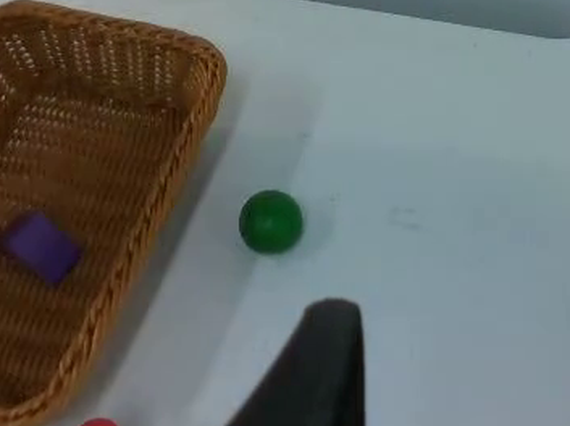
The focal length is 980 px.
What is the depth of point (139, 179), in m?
0.728
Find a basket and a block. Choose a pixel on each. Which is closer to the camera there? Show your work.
Basket: pixel (134, 175), depth ~ 73.1 cm
Block: pixel (41, 246), depth ~ 65.9 cm
Depths: 65.9 < 73.1
Closer: block
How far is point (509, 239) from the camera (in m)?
0.691
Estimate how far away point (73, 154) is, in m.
0.745
